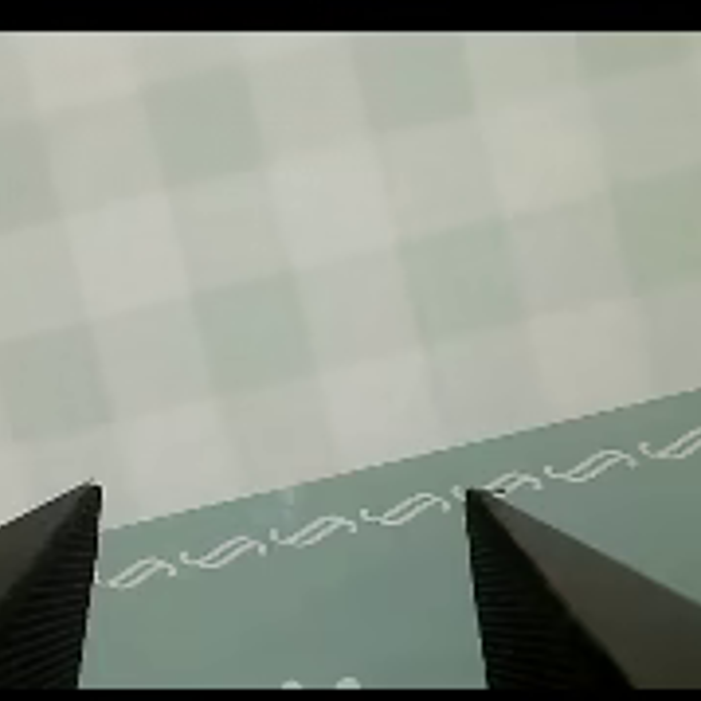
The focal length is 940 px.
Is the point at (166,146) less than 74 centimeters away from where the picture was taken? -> yes
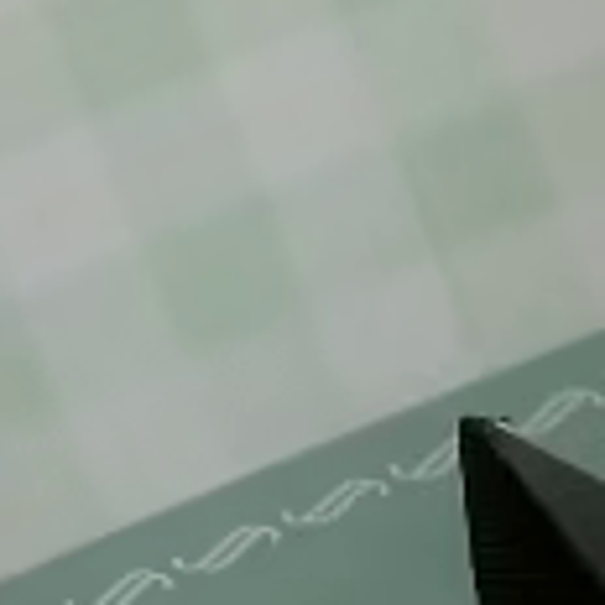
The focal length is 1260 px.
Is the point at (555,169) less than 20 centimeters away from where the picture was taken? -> no
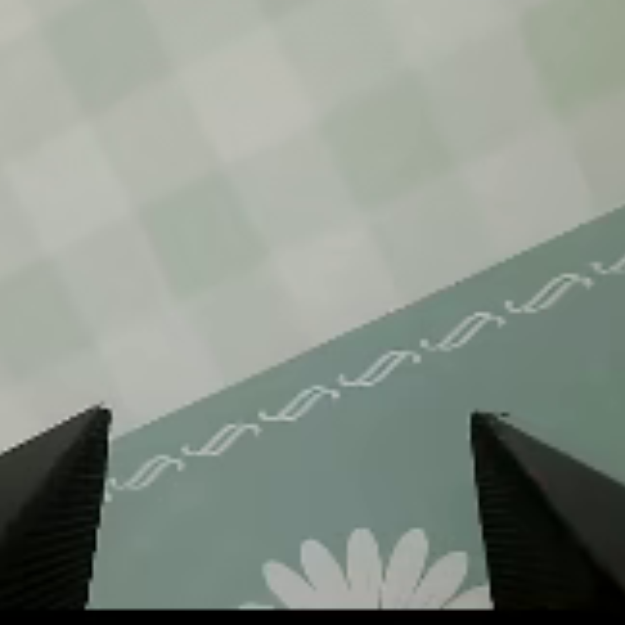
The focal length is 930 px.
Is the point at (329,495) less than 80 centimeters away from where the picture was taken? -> yes
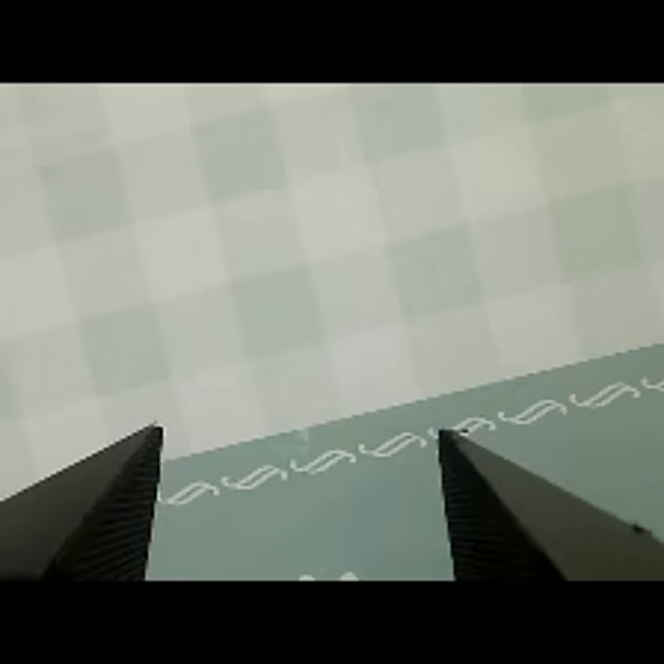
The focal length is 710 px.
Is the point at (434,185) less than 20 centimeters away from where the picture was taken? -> no
